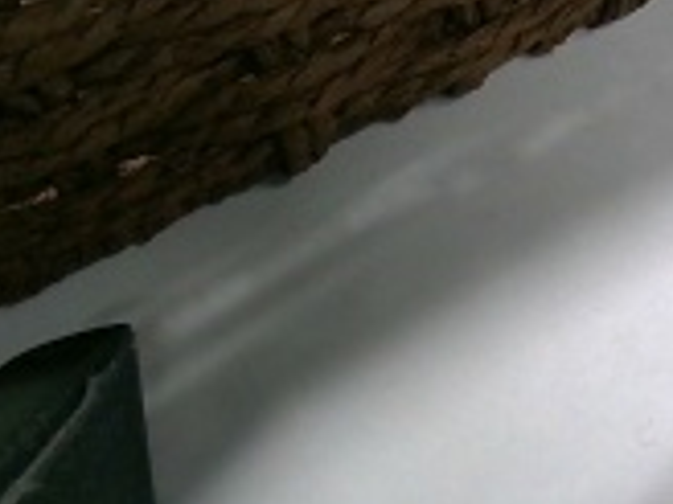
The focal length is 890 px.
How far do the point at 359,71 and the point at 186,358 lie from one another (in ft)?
0.13

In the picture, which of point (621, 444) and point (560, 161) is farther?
point (560, 161)

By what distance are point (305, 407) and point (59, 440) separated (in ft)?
0.12

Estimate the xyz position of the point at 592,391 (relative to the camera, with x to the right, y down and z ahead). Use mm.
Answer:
(30, 16, 102)

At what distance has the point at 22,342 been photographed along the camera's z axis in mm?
112

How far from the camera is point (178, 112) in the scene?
10.3cm

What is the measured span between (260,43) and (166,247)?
0.03m

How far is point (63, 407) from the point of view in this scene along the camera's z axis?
75mm

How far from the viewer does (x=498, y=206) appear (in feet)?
0.38

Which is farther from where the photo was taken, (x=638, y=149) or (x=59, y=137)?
(x=638, y=149)

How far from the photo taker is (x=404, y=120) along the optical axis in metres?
0.12

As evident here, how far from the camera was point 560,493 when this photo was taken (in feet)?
0.31

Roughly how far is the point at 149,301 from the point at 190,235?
1.0 cm

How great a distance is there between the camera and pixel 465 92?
0.12m

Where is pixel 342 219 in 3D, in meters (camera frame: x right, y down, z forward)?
(0.001, -0.004, 0.117)

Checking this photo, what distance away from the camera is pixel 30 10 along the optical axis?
88 millimetres

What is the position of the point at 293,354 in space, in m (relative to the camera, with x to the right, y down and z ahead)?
(-0.005, 0.012, 0.108)

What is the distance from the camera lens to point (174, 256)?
116 mm

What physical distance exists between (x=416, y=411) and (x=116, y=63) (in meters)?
0.05

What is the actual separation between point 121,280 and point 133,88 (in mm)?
28
